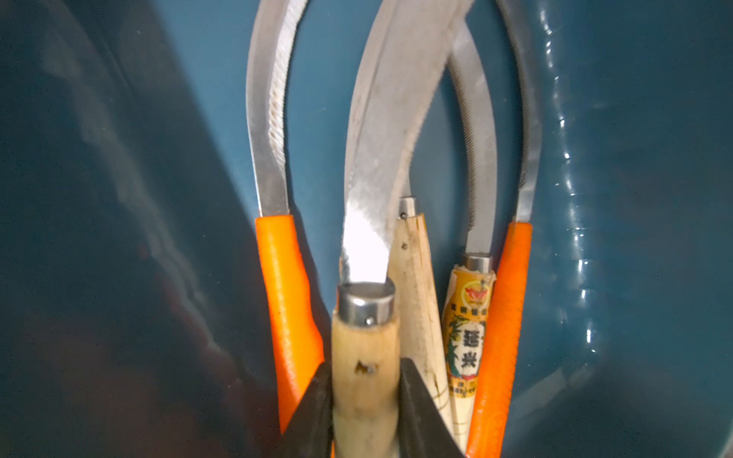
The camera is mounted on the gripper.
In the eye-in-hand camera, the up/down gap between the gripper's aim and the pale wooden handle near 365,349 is 29 mm up.
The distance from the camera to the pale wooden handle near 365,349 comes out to 70 mm.
